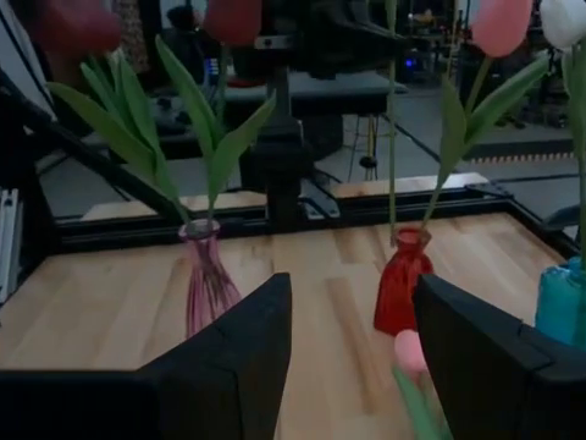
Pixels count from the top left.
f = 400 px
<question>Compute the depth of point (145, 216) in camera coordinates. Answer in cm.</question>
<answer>66.3 cm.</answer>
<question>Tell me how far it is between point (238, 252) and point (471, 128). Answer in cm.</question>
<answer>38.5 cm.</answer>
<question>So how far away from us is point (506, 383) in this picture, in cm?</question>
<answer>6.1 cm.</answer>
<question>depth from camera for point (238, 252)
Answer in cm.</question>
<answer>57.5 cm.</answer>
